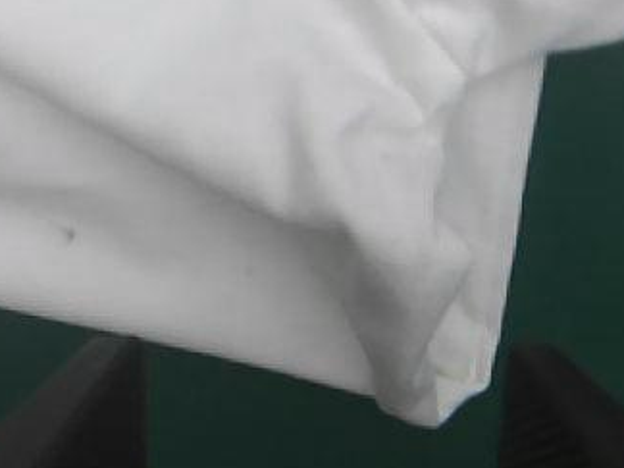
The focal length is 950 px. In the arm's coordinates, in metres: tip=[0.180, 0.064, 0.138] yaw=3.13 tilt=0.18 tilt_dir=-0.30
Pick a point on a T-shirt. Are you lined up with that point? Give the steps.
T-shirt: at (182, 31)
Going straight down, the gripper lands at: (372, 242)
Gap right in the picture ≈ -0.035 m
Gap up in the picture ≈ 0.037 m
Picture right, in the arm's axes = (cos(yaw), sin(yaw)) = (cos(3.13), sin(3.13)) = (-1.000, 0.012)
Picture up, in the arm's axes = (-sin(yaw), cos(yaw)) = (-0.012, -1.000)
Move = gap right · picture right + gap up · picture up = -0.035 · (-1.000, 0.012) + 0.037 · (-0.012, -1.000) = (0.035, -0.037) m
Goal = tip + move = (0.180, 0.064) + (0.035, -0.037) = (0.215, 0.027) m
Distance to move = √(0.035² + (-0.037)²) = 0.051 m
Lined up (within 0.02 m)? 0.051 ≥ 0.02, so no
